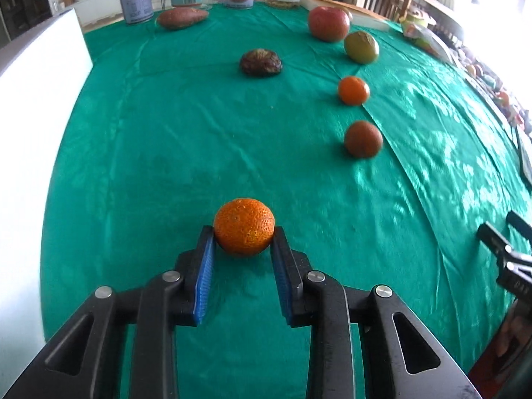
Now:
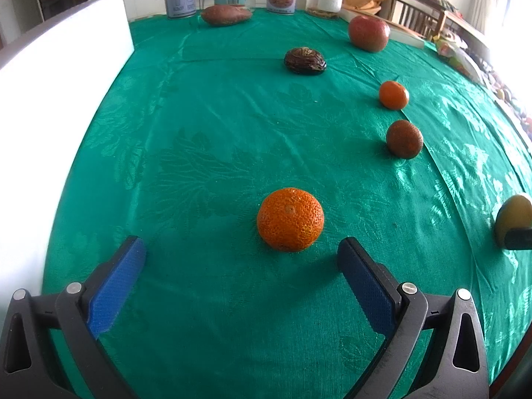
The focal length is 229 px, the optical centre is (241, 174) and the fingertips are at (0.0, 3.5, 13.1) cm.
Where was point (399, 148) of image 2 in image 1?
[357, 150]
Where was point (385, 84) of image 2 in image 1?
[344, 80]
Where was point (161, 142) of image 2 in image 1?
[125, 168]
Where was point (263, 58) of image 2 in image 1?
[220, 63]
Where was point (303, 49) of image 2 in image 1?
[258, 52]
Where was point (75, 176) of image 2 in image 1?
[52, 210]
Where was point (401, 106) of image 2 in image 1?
[361, 102]
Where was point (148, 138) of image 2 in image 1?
[112, 165]
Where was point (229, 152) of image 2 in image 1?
[189, 173]
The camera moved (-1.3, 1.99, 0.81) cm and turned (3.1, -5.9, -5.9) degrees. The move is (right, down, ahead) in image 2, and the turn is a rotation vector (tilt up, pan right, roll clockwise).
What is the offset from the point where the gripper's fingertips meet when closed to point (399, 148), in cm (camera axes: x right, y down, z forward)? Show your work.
In image 1: (357, 150)
Lens distortion: too large to triangulate
Depth by eye ≈ 14.1 cm
Right of the camera ≈ 11.9 cm
Down from the camera ≈ -2.0 cm
Offset = (right, down, depth) - fingertips = (11.9, -2.0, 14.1) - (0.0, 3.5, 13.1) = (11.9, -5.5, 1.0) cm
Between the fingers? no
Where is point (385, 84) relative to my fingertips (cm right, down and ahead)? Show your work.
In image 1: (344, 80)
Lens distortion: too large to triangulate
Depth by eye ≈ 18.3 cm
Right of the camera ≈ 14.5 cm
Down from the camera ≈ -9.1 cm
Offset = (right, down, depth) - fingertips = (14.5, -9.1, 18.3) - (0.0, 3.5, 13.1) = (14.5, -12.6, 5.2) cm
Between the fingers? no
